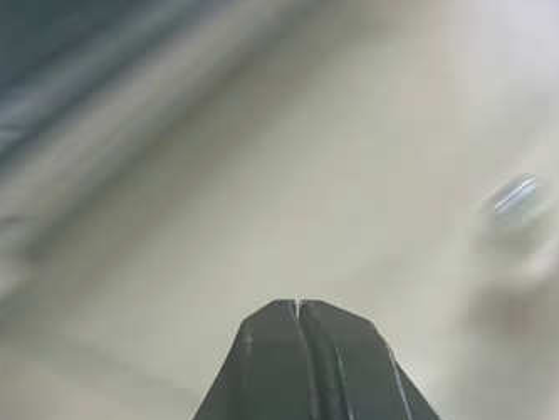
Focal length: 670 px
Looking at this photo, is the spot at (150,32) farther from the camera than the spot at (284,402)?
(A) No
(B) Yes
(B)
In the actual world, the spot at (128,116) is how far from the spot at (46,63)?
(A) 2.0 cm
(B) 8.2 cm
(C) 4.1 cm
(C)
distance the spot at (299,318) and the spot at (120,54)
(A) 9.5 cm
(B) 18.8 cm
(B)
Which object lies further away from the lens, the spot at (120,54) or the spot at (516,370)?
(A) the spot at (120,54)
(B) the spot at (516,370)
(A)
